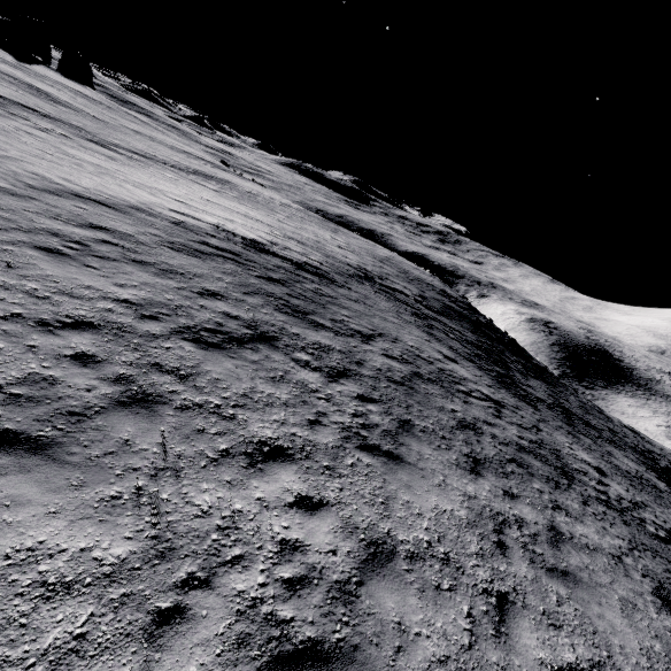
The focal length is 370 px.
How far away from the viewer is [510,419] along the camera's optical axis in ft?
47.7

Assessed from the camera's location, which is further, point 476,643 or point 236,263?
point 236,263

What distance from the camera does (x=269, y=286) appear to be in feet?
43.4

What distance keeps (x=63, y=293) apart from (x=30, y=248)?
2.05 meters

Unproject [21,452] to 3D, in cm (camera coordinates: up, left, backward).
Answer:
(-131, 351, -410)

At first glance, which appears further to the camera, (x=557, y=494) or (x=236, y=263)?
(x=236, y=263)

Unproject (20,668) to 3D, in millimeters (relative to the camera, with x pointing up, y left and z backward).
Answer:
(-2453, 2322, -2655)

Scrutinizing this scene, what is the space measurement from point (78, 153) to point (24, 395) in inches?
774

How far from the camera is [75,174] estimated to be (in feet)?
49.7

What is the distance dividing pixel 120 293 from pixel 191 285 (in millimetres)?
2276

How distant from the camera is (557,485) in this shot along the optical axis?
11134 millimetres

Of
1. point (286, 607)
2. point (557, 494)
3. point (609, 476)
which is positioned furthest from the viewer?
point (609, 476)

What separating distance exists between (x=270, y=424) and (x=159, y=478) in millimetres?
2200

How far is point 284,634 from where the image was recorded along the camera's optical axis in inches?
142

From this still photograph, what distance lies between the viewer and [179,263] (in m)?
11.2

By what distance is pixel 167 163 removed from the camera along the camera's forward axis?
29.7 meters

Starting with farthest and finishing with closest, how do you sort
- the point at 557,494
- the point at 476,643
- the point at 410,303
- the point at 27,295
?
the point at 410,303 → the point at 557,494 → the point at 27,295 → the point at 476,643

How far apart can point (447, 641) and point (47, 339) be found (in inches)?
280

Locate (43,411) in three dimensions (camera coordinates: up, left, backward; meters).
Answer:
(-0.97, 3.71, -4.66)

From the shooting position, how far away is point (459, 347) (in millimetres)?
21048

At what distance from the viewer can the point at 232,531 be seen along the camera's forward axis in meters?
4.38

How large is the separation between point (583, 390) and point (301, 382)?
8352 cm

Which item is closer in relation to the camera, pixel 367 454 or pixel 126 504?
pixel 126 504
